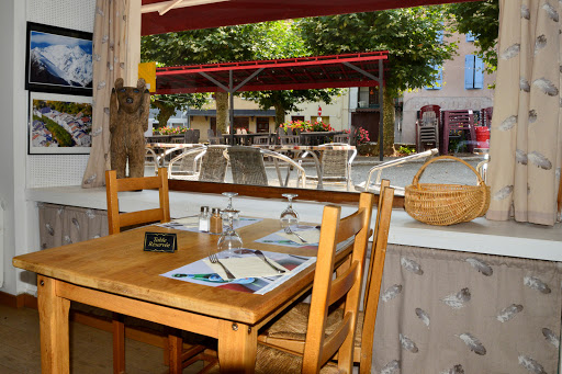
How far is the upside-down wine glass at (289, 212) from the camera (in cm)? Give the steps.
Opposite edges: (289, 193), (289, 231)
Actual size ≈ 17.7 cm
Size in the image = 231 − 193 = 38 px
Focal length ≈ 480 px
Distance from the camera = focal length × actual size ÷ size in the image = 480 × 17.7 ÷ 38 = 223.6 cm
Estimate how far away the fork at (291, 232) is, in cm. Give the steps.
Opposite edges: (286, 226), (304, 243)
Actual size ≈ 11.3 cm
Size in the image = √((304 − 286)² + (243 − 226)²) = 25 px
Distance from the camera = focal length × actual size ÷ size in the image = 480 × 11.3 ÷ 25 = 217.0 cm
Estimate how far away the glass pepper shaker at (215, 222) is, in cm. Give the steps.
Opposite edges: (216, 207), (216, 234)
Actual size ≈ 12.0 cm
Size in the image = 234 − 207 = 27 px
Distance from the camera = focal length × actual size ÷ size in the image = 480 × 12.0 ÷ 27 = 213.3 cm
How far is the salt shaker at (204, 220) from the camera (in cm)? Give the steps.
Opposite edges: (204, 205), (204, 232)
Actual size ≈ 12.5 cm
Size in the image = 232 − 205 = 27 px
Distance from the camera = focal length × actual size ÷ size in the image = 480 × 12.5 ÷ 27 = 222.2 cm
